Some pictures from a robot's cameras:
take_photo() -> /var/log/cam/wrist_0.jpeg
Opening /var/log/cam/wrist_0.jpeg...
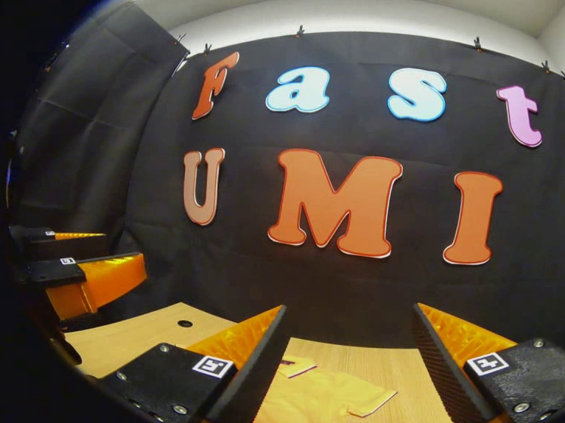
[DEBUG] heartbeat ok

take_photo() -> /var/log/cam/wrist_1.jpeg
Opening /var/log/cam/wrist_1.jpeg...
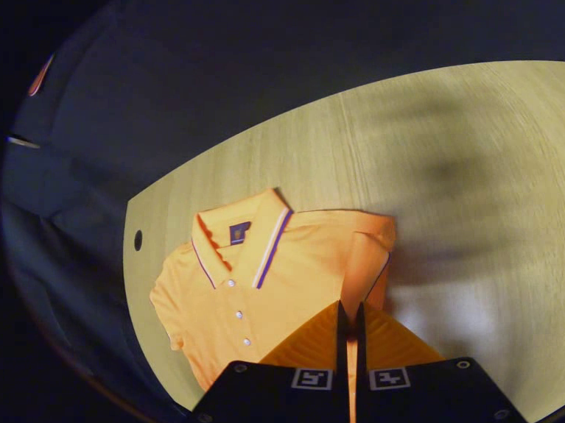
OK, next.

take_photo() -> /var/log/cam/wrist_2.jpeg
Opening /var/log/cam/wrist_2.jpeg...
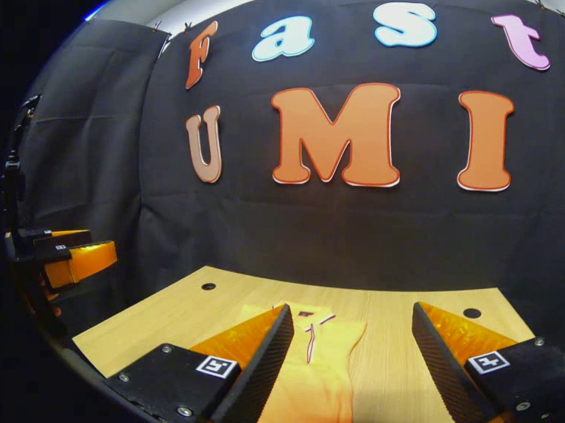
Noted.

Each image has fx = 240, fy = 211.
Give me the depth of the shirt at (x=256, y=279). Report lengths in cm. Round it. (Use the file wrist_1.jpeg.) 24 cm.
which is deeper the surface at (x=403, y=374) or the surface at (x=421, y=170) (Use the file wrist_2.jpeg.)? The surface at (x=421, y=170).
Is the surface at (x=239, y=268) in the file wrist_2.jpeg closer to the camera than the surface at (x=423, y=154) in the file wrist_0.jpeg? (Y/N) N.
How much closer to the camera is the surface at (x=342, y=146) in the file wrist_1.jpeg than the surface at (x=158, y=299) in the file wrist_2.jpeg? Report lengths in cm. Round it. 40 cm.
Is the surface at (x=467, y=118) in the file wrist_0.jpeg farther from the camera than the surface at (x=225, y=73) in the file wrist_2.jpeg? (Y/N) N.
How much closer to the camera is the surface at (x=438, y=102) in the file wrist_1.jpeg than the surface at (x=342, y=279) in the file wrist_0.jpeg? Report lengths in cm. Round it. 44 cm.
